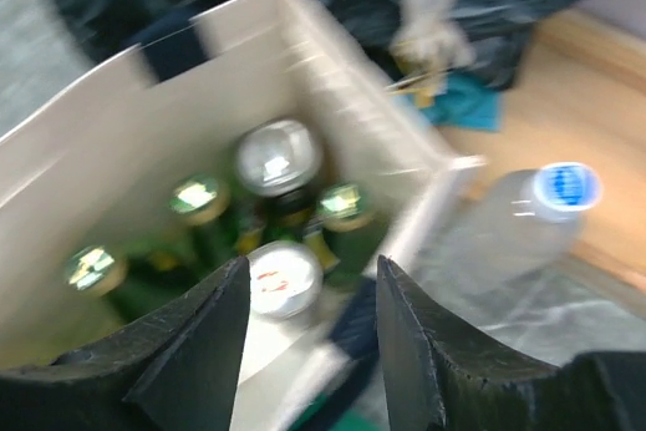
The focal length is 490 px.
If columns are counted from the image's left edge, is the translucent Pocari Sweat bottle at column 527, row 222's column number minus the green bottle at column 98, row 272's positive or negative?

positive

To push the green bottle at column 98, row 272 off the farther of the photo's left and right edges, which side of it do I poke, left or right?

left

If the right half of the photo were blacked out, could you still see the translucent Pocari Sweat bottle at column 527, row 222?

no

